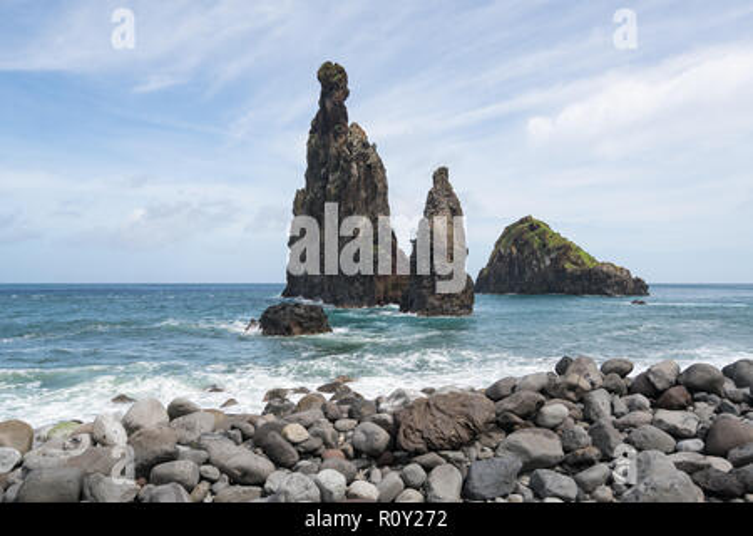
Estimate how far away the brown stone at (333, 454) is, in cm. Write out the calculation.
Opposite edges: (321, 455), (344, 453)
Actual size ≈ 36.2 cm
Size in the image = √((344 - 321)² + (455 - 453)²) = 23 px
Focal length ≈ 450 px
Depth = focal length · actual size / size in the image = 450 · 36.2 / 23 = 708.3 cm
